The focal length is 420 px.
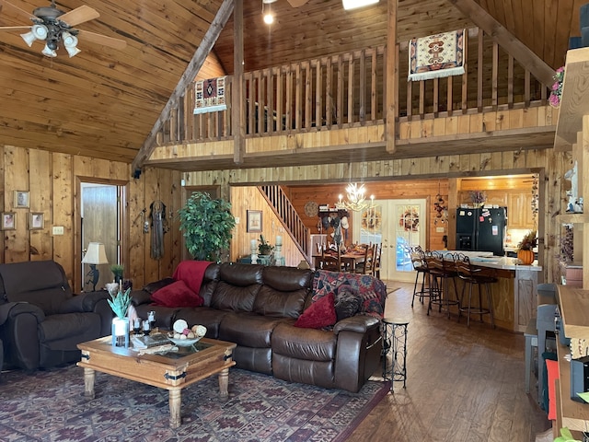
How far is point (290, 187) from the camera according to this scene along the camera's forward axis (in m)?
11.9

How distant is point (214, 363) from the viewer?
3410mm

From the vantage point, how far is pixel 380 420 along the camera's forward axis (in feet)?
10.4

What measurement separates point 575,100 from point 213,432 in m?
2.89

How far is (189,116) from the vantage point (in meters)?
6.39

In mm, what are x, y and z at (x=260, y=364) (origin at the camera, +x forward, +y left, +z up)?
(3979, 322, -1372)

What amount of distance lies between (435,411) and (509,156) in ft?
11.9

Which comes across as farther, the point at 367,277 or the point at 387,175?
the point at 387,175

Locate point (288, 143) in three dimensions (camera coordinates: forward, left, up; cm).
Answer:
(536, 8, 100)

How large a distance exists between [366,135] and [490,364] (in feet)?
9.34

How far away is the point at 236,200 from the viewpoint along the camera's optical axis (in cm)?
780

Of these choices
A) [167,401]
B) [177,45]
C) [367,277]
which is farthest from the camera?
[177,45]

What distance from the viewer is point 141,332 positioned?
12.3 ft

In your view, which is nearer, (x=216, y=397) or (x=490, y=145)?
(x=216, y=397)

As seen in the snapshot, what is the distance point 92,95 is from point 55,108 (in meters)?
0.47

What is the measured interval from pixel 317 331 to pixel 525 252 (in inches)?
138

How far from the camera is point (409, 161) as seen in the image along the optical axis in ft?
19.9

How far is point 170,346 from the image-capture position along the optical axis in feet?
11.2

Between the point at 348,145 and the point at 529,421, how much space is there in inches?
128

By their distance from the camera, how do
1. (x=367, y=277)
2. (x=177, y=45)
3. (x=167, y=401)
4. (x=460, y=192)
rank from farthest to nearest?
(x=460, y=192) > (x=177, y=45) > (x=367, y=277) > (x=167, y=401)

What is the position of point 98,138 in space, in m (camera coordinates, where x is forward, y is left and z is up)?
(6.07, 2.87, 1.20)

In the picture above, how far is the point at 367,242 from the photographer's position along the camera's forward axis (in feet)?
36.3

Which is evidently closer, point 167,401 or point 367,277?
point 167,401
